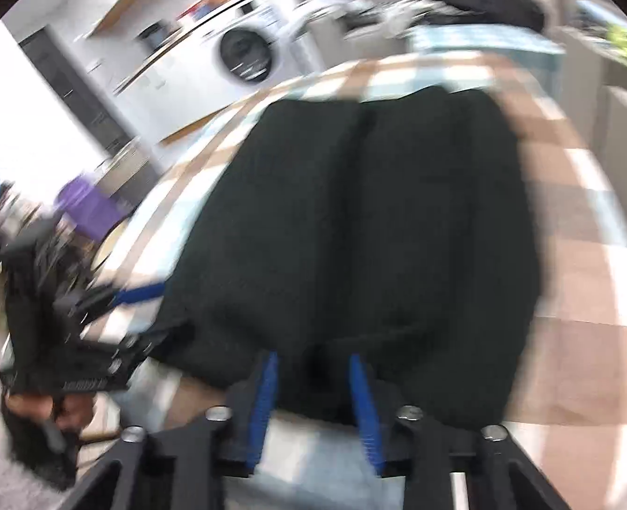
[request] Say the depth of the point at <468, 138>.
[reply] around 0.213 m
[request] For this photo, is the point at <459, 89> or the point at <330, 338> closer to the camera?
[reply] the point at <330, 338>
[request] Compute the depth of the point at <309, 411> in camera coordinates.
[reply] around 0.156 m
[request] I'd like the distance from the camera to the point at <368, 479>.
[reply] around 0.120 m
